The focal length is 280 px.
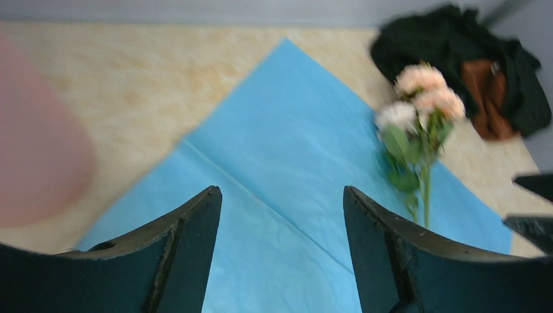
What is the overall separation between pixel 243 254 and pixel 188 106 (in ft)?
0.668

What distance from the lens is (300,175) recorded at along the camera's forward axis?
0.397 metres

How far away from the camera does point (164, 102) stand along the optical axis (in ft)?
1.199

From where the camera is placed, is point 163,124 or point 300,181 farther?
point 300,181

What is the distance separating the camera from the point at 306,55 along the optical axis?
0.483 m

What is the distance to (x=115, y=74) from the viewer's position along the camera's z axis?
35.7 cm

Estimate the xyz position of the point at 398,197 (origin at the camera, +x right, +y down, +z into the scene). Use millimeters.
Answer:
(186, 65, 446)

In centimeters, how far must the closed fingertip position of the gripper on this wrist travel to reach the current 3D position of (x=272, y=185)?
22.8

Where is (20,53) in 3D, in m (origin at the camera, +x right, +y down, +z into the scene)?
(-0.305, -0.121, 0.327)

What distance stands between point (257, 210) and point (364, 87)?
0.305 meters

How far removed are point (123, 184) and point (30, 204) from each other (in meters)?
0.083

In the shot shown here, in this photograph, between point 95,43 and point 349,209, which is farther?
point 95,43

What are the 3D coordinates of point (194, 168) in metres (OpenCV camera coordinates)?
(-0.106, 0.015, 0.346)

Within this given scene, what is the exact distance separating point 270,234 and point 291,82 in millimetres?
239

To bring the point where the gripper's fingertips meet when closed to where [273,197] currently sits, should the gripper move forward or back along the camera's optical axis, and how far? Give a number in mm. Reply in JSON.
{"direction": "forward", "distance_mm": 221}

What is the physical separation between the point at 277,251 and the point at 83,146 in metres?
0.255

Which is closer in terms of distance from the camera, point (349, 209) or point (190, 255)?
point (190, 255)

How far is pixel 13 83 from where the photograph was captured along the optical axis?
31.3cm

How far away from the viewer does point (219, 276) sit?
31.4cm

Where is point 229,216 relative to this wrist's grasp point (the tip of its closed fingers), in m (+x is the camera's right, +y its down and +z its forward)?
(-0.063, 0.053, 0.192)

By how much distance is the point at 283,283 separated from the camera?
336 mm

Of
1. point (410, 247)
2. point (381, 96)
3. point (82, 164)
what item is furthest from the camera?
point (381, 96)

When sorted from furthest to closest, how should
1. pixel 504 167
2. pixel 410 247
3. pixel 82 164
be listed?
pixel 504 167
pixel 82 164
pixel 410 247

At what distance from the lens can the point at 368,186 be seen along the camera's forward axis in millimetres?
433

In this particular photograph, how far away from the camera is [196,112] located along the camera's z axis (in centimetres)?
37.6

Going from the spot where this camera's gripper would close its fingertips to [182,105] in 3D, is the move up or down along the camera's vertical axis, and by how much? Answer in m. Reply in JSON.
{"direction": "up", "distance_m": 0.087}

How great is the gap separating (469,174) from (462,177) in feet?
0.081
